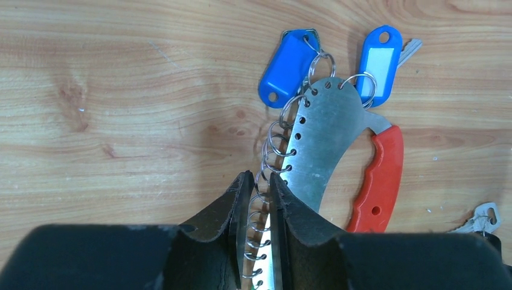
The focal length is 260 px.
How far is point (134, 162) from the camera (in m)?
0.150
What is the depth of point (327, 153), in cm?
16.5
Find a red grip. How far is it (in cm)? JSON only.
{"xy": [374, 202], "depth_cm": 17.6}
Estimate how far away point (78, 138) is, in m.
0.143
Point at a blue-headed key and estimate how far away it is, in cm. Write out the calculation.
Pixel: (285, 75)
Opposite edges: (269, 106), (307, 29)
Apparent size = √((307 − 269)² + (106 − 29)²) = 86 px
Actual size ≈ 5.0 cm
Distance = focal length × actual size ÷ apparent size = 260 × 5.0 ÷ 86 = 15.1 cm
